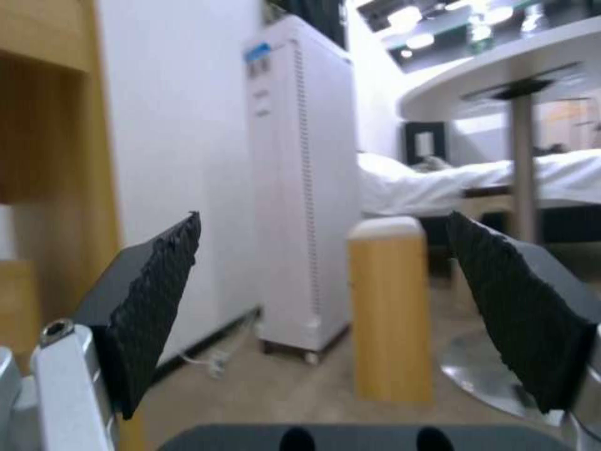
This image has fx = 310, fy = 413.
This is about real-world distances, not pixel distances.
As the crow flies, the spot at pixel (236, 165) to the spot at pixel (293, 50) is 689 millimeters.
Of the spot at pixel (293, 50) and the spot at pixel (236, 165), the camera is closer to the spot at pixel (293, 50).
When the spot at pixel (250, 331) and the spot at pixel (172, 136) are compared by camera distance, the farther is the spot at pixel (250, 331).
From the viewpoint of this photo, the spot at pixel (264, 89) is 1157 millimeters away.
Measured point to point, the spot at pixel (250, 331) and the spot at pixel (276, 158) are 730 millimeters apart.
The distance from the camera to the spot at pixel (276, 158) is 1171 millimeters.
The spot at pixel (179, 384) is at a depth of 1170 millimeters.
